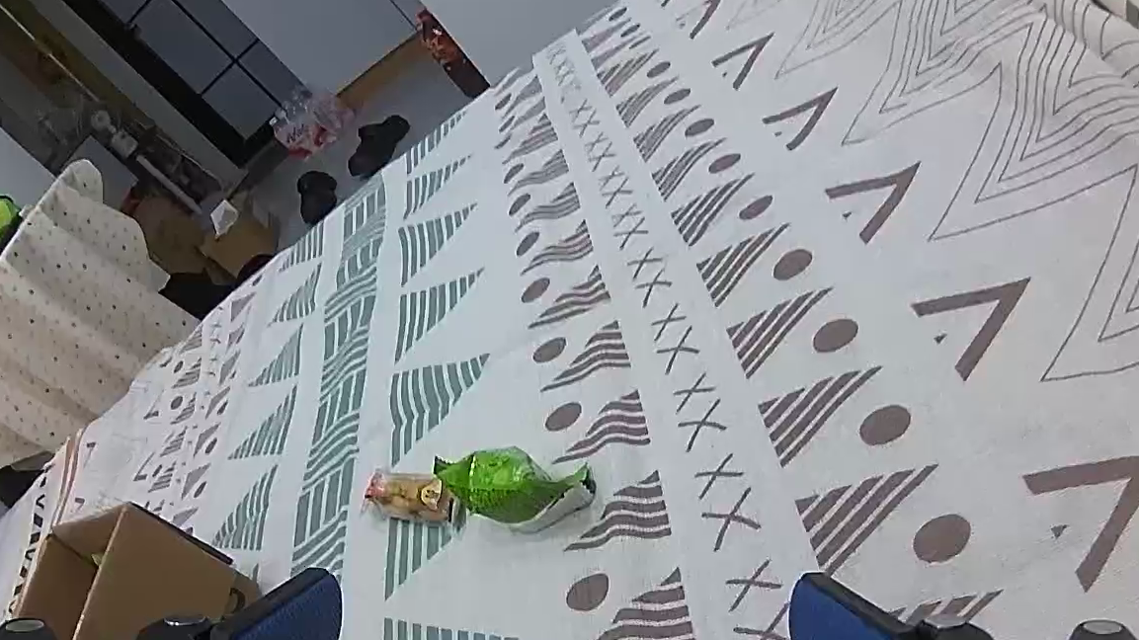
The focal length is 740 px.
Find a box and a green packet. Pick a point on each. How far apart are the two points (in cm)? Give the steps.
Box: pixel (117, 571), depth: about 31.4 cm
Green packet: pixel (501, 487), depth: about 27.8 cm
Gap across the image: about 20.7 cm
Depth gap = 31.4 - 27.8 = 3.6 cm
Distance = sqrt(gap across the image^2 + depth gap^2) = sqrt(20.7^2 + 3.6^2) = 21.0 cm
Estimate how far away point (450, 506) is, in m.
0.33
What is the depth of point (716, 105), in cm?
39.3
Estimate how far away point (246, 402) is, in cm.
56.9
